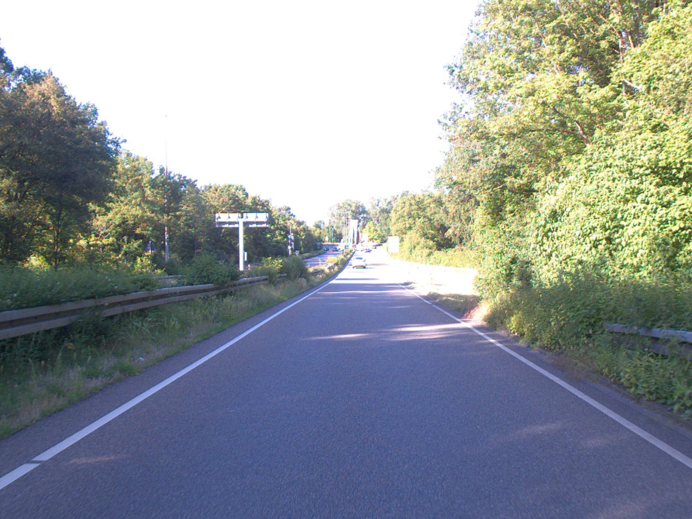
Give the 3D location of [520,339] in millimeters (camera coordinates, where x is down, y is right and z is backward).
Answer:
(1516, 3466, -14862)

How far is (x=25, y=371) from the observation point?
8.45 meters

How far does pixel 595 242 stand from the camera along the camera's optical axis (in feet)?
56.3

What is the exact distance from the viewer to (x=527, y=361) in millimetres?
12117

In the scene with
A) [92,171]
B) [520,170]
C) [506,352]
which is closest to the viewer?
[506,352]

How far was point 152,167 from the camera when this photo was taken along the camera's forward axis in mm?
52774

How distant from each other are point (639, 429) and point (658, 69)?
8.95m

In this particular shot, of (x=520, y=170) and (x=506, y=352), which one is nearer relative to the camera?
(x=506, y=352)

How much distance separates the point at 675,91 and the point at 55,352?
1068 centimetres

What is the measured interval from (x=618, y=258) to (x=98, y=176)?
86.8 ft

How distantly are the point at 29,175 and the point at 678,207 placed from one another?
27.3m

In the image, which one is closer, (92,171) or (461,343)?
(461,343)

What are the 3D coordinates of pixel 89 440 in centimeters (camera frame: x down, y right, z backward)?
(147, -219, -648)

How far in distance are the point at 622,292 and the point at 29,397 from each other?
8845 millimetres

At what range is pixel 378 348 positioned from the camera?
13602mm

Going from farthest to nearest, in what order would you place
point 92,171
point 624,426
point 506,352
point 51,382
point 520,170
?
point 92,171 > point 520,170 > point 506,352 > point 51,382 > point 624,426

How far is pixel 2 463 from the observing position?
5.72m

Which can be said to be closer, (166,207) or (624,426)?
(624,426)

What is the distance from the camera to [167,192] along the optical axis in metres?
53.8

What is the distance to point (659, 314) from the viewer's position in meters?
9.41

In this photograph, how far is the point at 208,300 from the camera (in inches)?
764

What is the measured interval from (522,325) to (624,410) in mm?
6956

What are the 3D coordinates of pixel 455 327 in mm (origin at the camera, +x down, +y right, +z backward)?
(1580, 2667, -18273)
